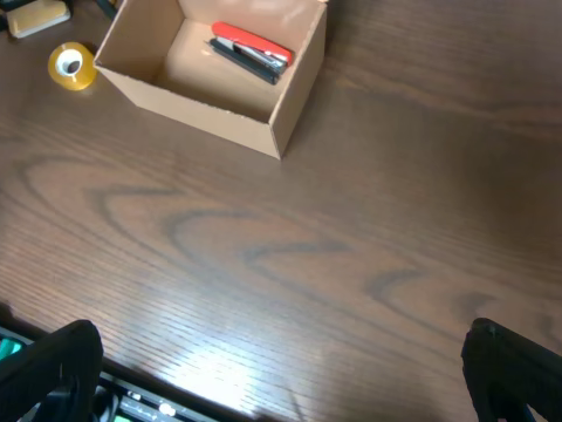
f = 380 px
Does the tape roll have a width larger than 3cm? Yes
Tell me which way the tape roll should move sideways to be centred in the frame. Right
